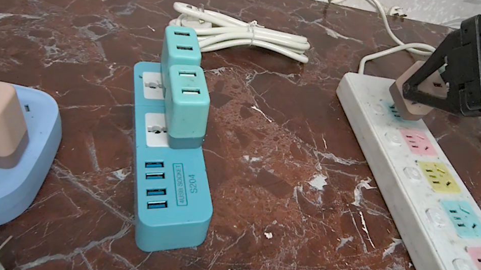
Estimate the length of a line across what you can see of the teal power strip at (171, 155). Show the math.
Actual size: about 4.8 cm
Opposite edges: (135, 157), (202, 155)
Size in pixels = sqrt((202 - 135)^2 + (157 - 155)^2) = 67 px
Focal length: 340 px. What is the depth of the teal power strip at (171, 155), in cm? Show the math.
Depth = focal length * actual size / size in pixels = 340 * 4.8 / 67 = 24.4 cm
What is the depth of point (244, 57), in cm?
42.6
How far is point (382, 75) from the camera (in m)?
0.497
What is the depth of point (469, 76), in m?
0.259
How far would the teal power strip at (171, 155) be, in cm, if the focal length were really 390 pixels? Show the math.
Depth = focal length * actual size / size in pixels = 390 * 4.8 / 67 = 27.9 cm
